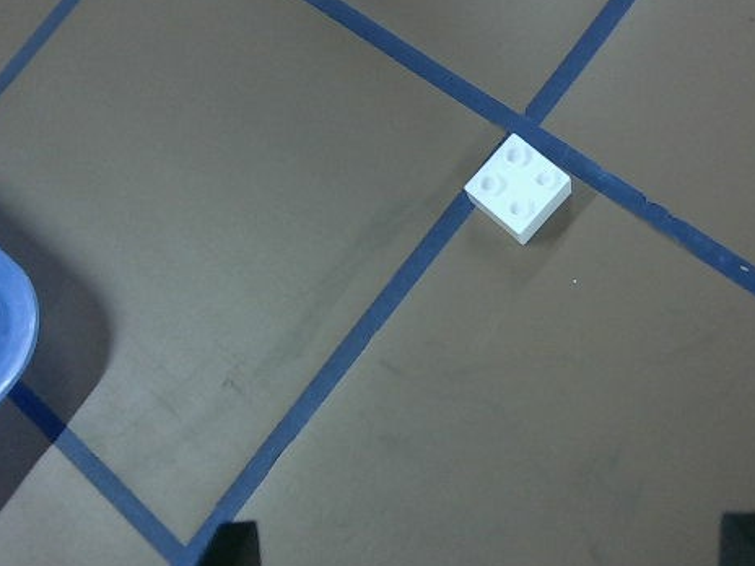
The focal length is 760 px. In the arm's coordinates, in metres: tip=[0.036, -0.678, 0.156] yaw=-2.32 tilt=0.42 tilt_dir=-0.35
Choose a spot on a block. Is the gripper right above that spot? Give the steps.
Block: pixel (518, 189)
Going straight down, the gripper lands at: (530, 511)
Error right in the picture: about 0.003 m
Error up in the picture: about 0.127 m
Picture right, in the arm's axes = (cos(yaw), sin(yaw)) = (cos(-2.32), sin(-2.32)) = (-0.681, -0.732)
Picture up, in the arm's axes = (-sin(yaw), cos(yaw)) = (0.732, -0.681)
Move = error right * picture right + error up * picture up = 0.003 * (-0.681, -0.732) + 0.127 * (0.732, -0.681) = (0.091, -0.089) m
New position = tip + move = (0.036, -0.678) + (0.091, -0.089) = (0.127, -0.767) m
Distance to move = sqrt(0.091^2 + (-0.089)^2) = 0.127 m
Lined up (within 0.02 m)? 0.127 >= 0.02, so no
